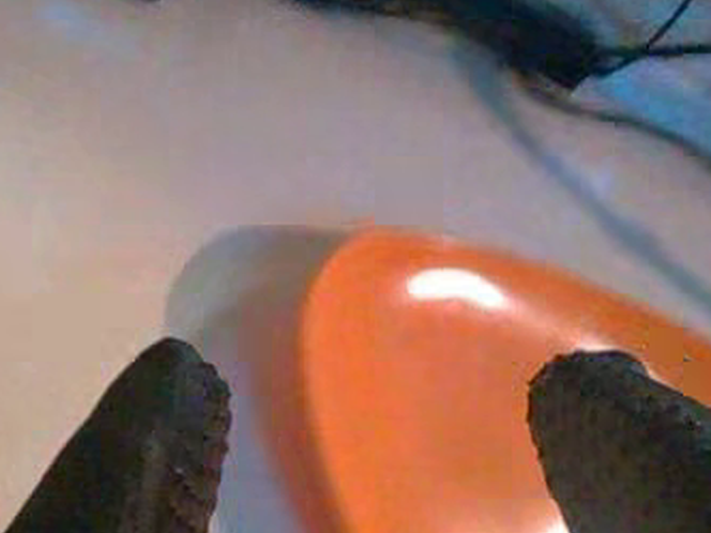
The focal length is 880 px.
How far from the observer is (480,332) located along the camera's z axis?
0.24 m

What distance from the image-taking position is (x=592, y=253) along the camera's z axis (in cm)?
36.9

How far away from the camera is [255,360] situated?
0.20 metres

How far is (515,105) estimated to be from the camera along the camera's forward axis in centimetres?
45.7

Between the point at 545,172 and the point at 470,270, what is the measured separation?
0.557 feet

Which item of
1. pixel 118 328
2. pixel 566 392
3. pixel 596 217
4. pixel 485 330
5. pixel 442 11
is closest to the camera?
pixel 566 392

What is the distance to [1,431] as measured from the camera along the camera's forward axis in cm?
15.0

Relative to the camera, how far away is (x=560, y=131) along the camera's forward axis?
463mm

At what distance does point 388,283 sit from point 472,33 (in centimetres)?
30.9

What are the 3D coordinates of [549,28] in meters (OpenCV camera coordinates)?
(0.111, -0.135, 0.506)

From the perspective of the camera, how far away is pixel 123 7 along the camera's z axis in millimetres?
312

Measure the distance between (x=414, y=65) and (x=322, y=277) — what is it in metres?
0.24

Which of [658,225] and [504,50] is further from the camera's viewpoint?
[504,50]

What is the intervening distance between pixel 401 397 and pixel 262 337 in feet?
0.12

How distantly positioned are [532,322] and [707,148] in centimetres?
35.2

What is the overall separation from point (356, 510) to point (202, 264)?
88 millimetres

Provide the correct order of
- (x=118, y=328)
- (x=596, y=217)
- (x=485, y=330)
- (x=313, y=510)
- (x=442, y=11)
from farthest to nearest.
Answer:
(x=442, y=11) → (x=596, y=217) → (x=485, y=330) → (x=118, y=328) → (x=313, y=510)

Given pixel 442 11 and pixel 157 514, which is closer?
pixel 157 514

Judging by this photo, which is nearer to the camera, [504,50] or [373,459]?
[373,459]

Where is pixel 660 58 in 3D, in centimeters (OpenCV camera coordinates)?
(18.9, -12.8, 54.8)

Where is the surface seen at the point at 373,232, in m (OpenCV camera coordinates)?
(0.005, -0.009, 0.237)

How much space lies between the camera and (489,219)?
13.45 inches

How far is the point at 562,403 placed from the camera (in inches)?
3.86
